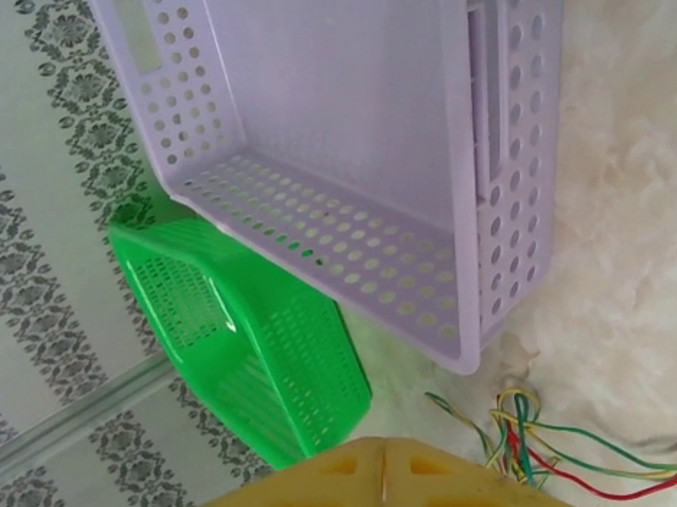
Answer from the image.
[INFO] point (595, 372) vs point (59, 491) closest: Point (595, 372)
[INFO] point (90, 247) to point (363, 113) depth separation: 35.1 cm
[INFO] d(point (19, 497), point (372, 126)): 78.8 cm
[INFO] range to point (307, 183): 42.8 cm
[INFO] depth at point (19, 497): 82.6 cm
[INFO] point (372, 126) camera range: 35.4 cm
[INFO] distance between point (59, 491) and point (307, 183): 67.6 cm
